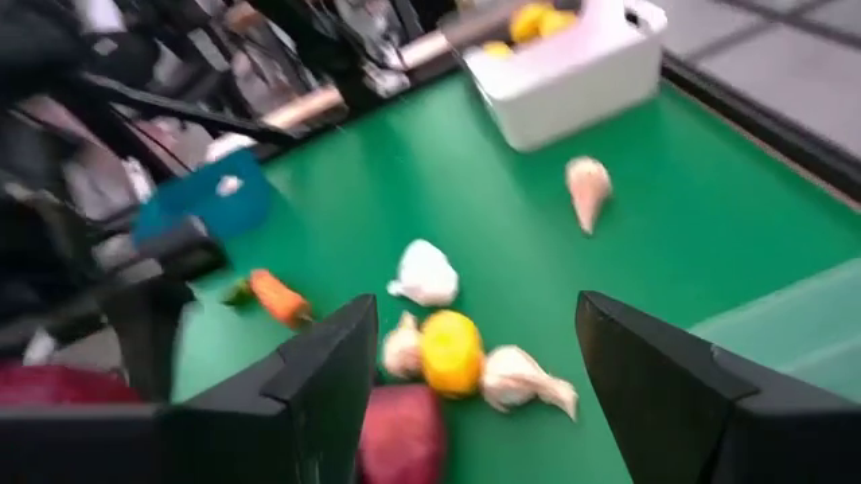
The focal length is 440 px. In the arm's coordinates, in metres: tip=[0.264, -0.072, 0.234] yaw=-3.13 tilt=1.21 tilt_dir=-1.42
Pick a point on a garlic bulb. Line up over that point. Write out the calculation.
Garlic bulb: pixel (515, 381)
Going straight down, the gripper lands: below the image
Offset right in the image ≈ -0.018 m
Offset up in the image ≈ 0.090 m
Image right, in the arm's axes = (cos(yaw), sin(yaw)) = (cos(-3.13), sin(-3.13)) = (-1.000, -0.012)
Image up, in the arm's axes = (-sin(yaw), cos(yaw)) = (0.012, -1.000)
Move = offset right * image right + offset up * image up = -0.018 * (-1.000, -0.012) + 0.090 * (0.012, -1.000) = (0.019, -0.090) m
Target = tip + move = (0.264, -0.072) + (0.019, -0.090) = (0.283, -0.162) m
Length of the move = sqrt(0.019^2 + (-0.090)^2) = 0.092 m
Lined up before moving (within 0.02 m)? 0.092 >= 0.02, so no
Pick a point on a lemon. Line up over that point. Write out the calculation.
Lemon: pixel (452, 354)
Going straight down, the gripper lands: below the image
Offset right in the image ≈ -0.061 m
Offset up in the image ≈ 0.116 m
Image right, in the arm's axes = (cos(yaw), sin(yaw)) = (cos(-3.13), sin(-3.13)) = (-1.000, -0.012)
Image up, in the arm's axes = (-sin(yaw), cos(yaw)) = (0.012, -1.000)
Move = offset right * image right + offset up * image up = -0.061 * (-1.000, -0.012) + 0.116 * (0.012, -1.000) = (0.062, -0.115) m
Target = tip + move = (0.264, -0.072) + (0.062, -0.115) = (0.326, -0.187) m
Length of the move = sqrt(0.062^2 + (-0.115)^2) = 0.131 m
Lined up before moving (within 0.02 m)? 0.131 >= 0.02, so no
